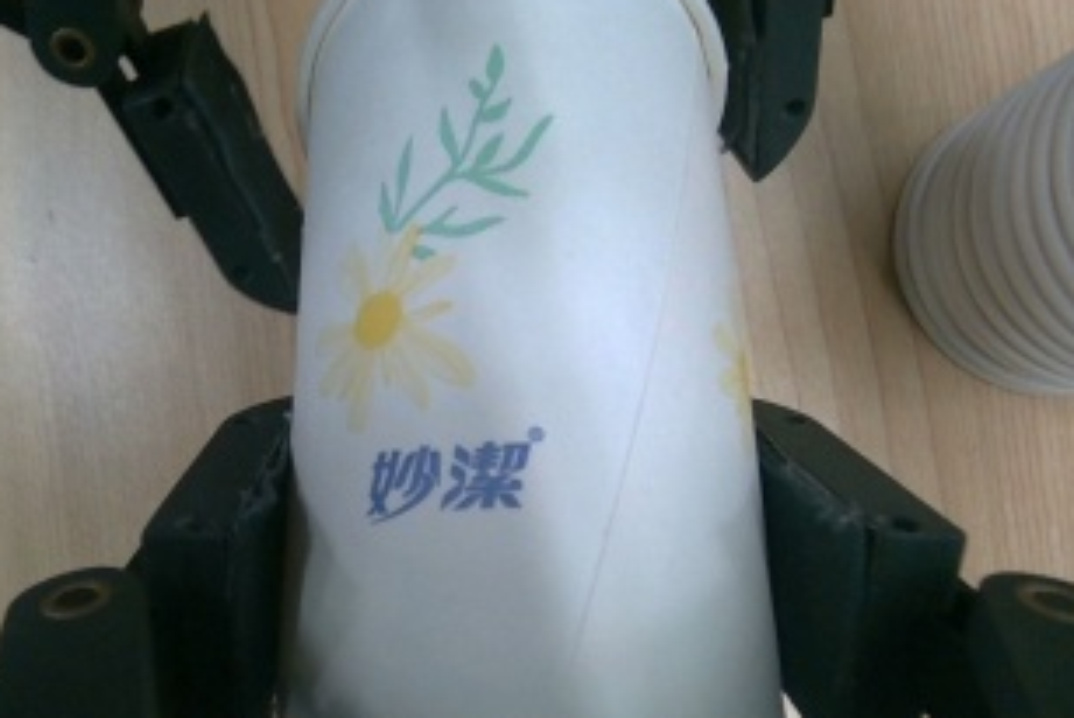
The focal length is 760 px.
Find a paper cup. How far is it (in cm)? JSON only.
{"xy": [530, 586], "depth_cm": 6.7}
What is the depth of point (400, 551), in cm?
7.1
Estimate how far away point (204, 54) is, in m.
0.10
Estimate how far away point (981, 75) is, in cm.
18.6
